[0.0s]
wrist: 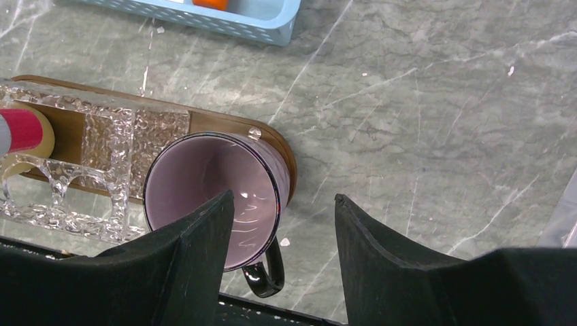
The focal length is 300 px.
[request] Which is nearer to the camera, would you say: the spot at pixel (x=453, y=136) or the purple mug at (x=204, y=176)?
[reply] the purple mug at (x=204, y=176)
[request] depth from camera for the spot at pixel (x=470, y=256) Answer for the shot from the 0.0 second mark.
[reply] 28.6 cm
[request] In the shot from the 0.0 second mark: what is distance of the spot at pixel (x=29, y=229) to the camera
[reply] 33.0 cm
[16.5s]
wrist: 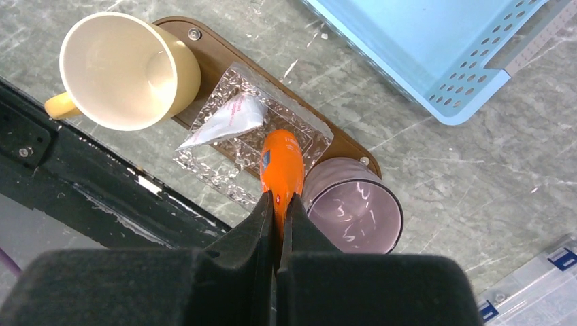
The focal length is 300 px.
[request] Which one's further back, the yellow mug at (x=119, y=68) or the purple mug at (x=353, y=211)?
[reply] the purple mug
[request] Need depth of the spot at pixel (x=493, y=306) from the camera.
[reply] 39.0 cm
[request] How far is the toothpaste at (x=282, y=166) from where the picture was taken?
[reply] 15.3 cm
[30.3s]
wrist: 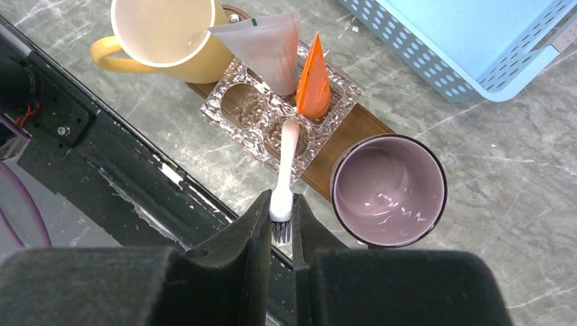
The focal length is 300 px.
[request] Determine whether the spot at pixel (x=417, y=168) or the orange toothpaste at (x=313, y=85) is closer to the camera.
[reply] the orange toothpaste at (x=313, y=85)
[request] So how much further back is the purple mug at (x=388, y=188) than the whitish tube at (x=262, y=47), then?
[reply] 13.4 cm
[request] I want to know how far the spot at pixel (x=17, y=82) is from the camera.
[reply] 33.2 cm
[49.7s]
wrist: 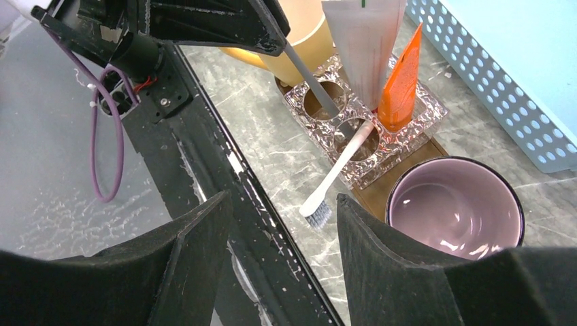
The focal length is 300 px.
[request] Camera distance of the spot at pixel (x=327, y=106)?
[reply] 24.5 cm
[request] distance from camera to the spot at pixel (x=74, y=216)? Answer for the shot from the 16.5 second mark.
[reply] 37.7 cm
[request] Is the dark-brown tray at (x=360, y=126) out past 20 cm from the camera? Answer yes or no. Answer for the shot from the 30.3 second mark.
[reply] yes
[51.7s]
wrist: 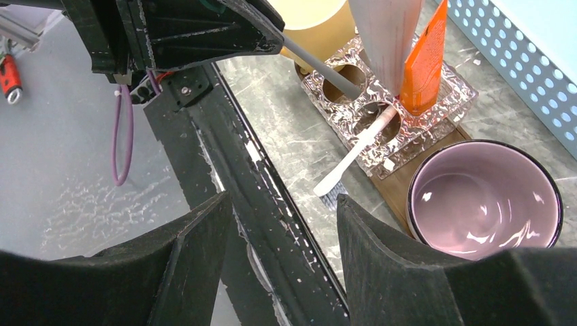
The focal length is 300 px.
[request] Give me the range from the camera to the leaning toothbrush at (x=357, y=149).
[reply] 20.7 cm
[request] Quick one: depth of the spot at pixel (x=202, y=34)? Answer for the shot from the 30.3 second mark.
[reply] 31.6 cm
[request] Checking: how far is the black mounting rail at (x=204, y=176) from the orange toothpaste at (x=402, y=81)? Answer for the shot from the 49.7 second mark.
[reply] 28.5 cm
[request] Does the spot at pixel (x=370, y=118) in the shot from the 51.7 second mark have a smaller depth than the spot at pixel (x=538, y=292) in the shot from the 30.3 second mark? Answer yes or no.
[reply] yes
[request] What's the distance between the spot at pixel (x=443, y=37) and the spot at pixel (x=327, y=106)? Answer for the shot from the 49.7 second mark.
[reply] 17.1 cm
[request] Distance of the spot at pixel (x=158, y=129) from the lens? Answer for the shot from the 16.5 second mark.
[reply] 34.9 cm
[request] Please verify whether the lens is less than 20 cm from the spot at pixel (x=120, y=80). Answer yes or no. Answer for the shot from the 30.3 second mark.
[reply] no
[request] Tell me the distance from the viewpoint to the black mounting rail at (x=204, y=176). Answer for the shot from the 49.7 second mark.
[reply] 39.0 cm
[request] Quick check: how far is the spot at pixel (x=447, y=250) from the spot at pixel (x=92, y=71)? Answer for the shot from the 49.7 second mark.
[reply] 55.7 cm
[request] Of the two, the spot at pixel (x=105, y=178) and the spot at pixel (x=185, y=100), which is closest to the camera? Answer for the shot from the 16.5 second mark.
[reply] the spot at pixel (x=185, y=100)
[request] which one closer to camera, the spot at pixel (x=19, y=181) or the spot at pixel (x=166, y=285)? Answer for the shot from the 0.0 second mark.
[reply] the spot at pixel (x=166, y=285)
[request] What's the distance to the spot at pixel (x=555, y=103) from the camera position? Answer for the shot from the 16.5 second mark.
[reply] 34.2 cm
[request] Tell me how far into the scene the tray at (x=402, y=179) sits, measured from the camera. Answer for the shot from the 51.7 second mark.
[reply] 29.3 cm
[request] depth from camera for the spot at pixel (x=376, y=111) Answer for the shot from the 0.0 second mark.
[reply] 27.8 cm
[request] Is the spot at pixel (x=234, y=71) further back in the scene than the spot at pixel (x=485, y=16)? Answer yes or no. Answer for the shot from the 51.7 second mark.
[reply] yes
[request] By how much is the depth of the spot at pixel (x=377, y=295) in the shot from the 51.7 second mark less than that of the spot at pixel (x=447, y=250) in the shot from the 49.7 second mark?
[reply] 20.1 cm
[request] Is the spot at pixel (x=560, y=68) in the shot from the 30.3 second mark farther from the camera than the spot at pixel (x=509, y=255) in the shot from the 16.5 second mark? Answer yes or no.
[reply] no
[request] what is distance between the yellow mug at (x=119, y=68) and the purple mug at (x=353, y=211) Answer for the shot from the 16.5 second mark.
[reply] 27.7 cm
